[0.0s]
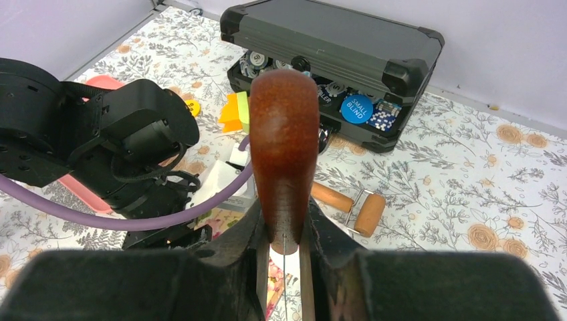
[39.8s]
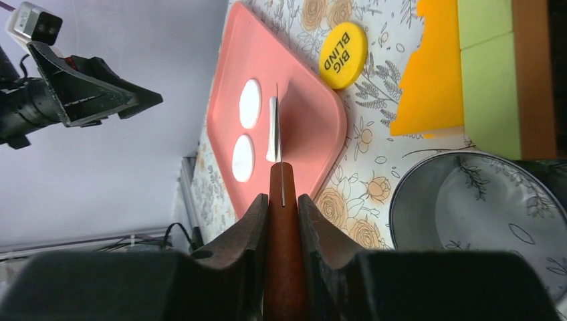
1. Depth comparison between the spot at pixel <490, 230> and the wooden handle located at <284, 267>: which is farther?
the spot at pixel <490, 230>
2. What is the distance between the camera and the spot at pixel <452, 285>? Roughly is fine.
31 millimetres
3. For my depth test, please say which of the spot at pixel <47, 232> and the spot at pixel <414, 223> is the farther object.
the spot at pixel <47, 232>
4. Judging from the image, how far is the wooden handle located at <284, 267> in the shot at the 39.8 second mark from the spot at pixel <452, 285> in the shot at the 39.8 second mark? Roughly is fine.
72 millimetres
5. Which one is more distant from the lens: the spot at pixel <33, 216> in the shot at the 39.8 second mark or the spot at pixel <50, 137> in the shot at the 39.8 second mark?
the spot at pixel <33, 216> in the shot at the 39.8 second mark
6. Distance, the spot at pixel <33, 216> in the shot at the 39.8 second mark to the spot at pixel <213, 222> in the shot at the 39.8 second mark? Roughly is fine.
485 millimetres
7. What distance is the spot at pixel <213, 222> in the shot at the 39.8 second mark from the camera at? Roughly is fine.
525 millimetres
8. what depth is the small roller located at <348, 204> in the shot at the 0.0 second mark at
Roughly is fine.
422 millimetres
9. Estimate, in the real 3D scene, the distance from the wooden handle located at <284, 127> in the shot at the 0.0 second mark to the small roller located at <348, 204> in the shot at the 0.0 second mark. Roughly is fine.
380 millimetres
